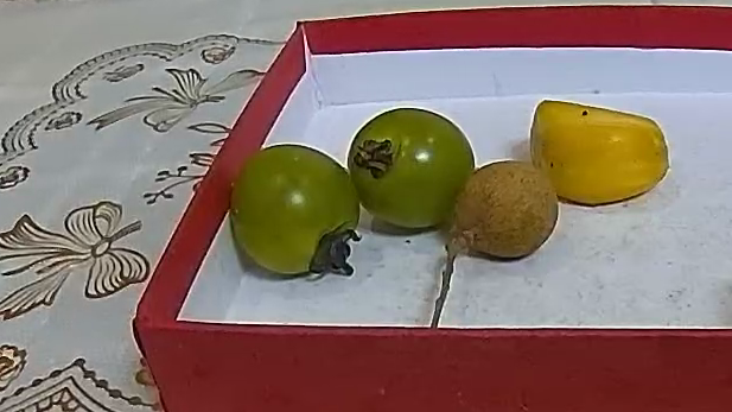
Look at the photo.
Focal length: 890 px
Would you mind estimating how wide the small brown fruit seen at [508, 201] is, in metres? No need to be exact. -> Around 0.03m, I'd say.
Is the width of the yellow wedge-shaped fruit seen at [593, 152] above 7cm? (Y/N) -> N
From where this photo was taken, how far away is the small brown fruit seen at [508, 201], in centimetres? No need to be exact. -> Approximately 23cm.
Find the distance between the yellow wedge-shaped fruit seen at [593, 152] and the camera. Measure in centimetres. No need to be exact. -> 25cm from the camera.
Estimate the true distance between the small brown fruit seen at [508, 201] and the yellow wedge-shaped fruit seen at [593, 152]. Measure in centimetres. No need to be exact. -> 4cm or so.
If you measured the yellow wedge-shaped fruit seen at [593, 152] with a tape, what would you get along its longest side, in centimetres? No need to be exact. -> Approximately 4cm.
